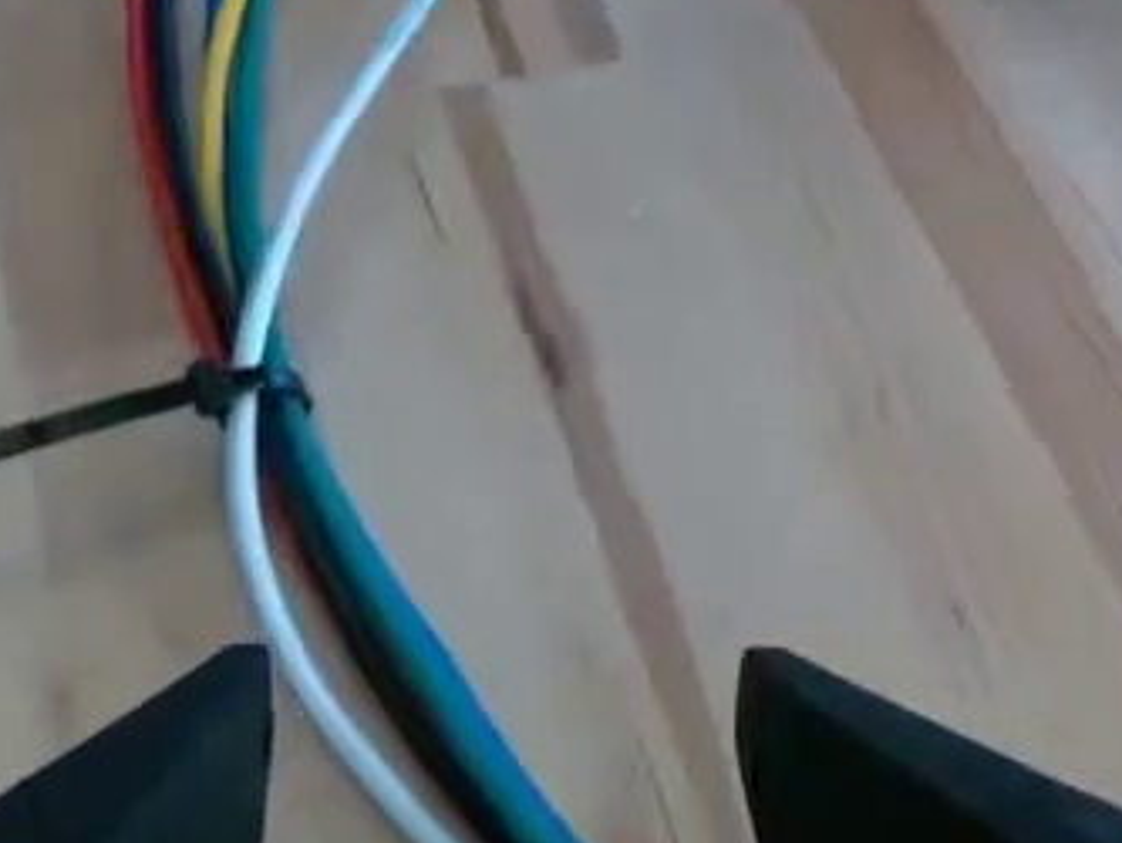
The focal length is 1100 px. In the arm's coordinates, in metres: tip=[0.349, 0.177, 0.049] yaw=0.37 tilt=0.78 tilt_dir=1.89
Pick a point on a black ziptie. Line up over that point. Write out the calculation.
Black ziptie: at (207, 389)
Spot straight below the gripper: (463, 799)
Offset right in the image ≈ -0.043 m
Offset up in the image ≈ 0.067 m
Image right, in the arm's axes = (cos(yaw), sin(yaw)) = (cos(0.37), sin(0.37)) = (0.932, 0.362)
Image up, in the arm's axes = (-sin(yaw), cos(yaw)) = (-0.362, 0.932)
Move = offset right · image right + offset up · image up = -0.043 · (0.932, 0.362) + 0.067 · (-0.362, 0.932) = (-0.064, 0.047) m
Goal = tip + move = (0.349, 0.177) + (-0.064, 0.047) = (0.285, 0.224) m
Length of the move = √((-0.064)² + 0.047²) = 0.079 m
Lined up already (within 0.02 m)? 0.079 ≥ 0.02, so no
